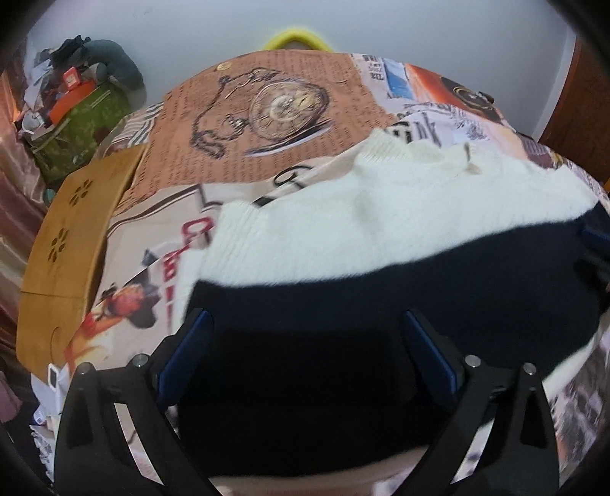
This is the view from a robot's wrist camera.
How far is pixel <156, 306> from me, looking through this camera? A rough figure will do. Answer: 0.17 m
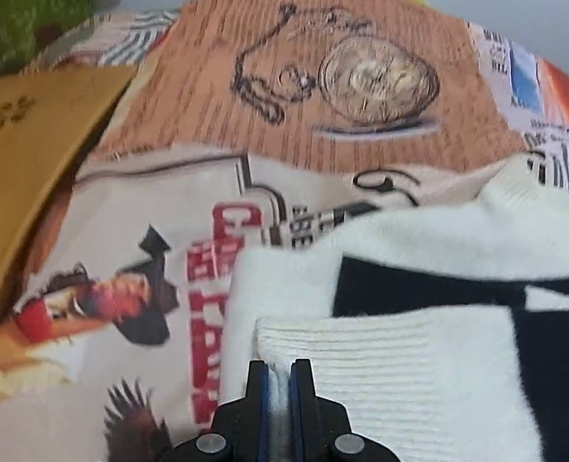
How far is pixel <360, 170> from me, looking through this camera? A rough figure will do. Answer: 0.32 m
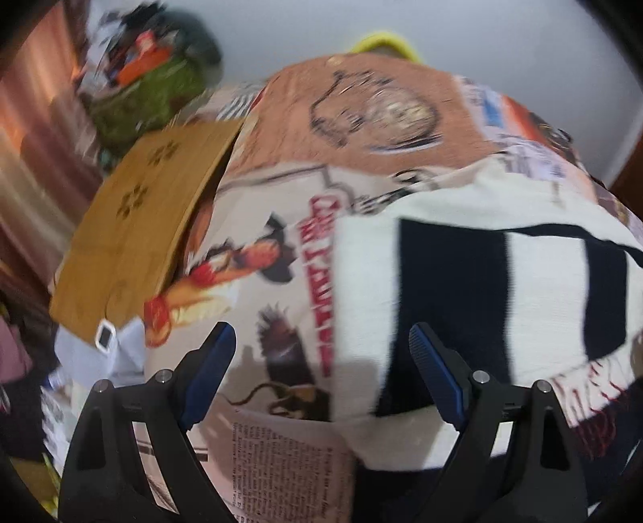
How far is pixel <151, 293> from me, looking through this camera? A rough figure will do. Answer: 0.27 m
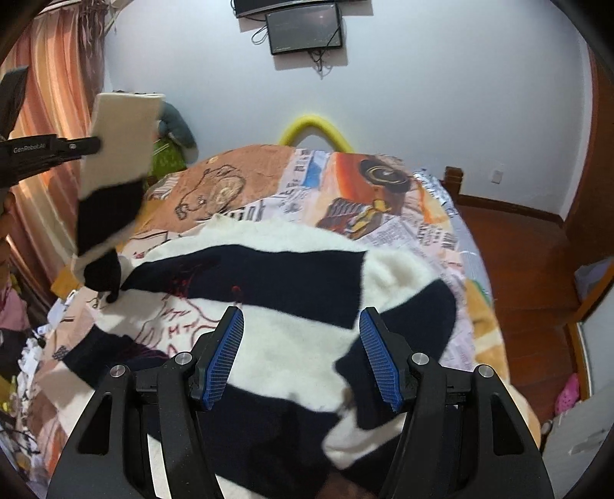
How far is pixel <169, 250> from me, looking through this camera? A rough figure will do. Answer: 0.42 m
